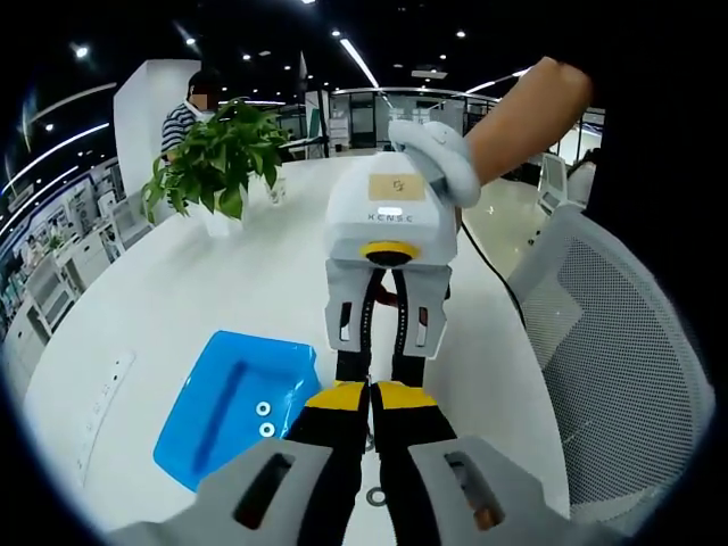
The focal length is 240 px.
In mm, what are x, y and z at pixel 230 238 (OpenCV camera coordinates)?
(-354, -91, 536)

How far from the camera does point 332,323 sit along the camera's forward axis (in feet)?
0.535

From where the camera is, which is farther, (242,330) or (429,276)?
(242,330)

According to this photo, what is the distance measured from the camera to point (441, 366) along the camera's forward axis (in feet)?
0.791

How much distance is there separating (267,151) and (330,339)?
0.464 m

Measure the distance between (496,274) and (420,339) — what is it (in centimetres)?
28.7

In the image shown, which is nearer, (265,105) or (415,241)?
(415,241)

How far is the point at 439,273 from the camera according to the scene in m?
0.156

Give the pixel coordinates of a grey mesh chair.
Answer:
[614, 364]

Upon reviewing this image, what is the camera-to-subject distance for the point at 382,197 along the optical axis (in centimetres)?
10.0

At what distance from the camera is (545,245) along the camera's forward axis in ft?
0.950

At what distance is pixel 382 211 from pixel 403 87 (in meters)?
6.759

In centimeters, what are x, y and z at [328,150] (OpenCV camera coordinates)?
(-34.1, -102.0, 178.6)

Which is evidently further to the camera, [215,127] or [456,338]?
[215,127]

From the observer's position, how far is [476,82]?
4.078 m

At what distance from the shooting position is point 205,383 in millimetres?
185

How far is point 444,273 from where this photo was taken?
15.6 centimetres

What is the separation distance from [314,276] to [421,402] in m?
0.326
